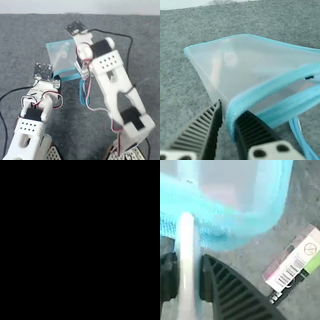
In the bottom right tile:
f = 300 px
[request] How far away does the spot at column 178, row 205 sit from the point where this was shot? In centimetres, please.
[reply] I'd say 15.8cm.
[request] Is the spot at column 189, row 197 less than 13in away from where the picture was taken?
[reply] Yes.
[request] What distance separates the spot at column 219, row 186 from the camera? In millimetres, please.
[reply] Maybe 228mm.
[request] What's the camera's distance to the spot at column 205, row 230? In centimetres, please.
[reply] 17.5cm.
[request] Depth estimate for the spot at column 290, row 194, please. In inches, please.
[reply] Approximately 9.7in.
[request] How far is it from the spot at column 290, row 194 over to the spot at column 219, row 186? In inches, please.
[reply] That's roughly 2.4in.
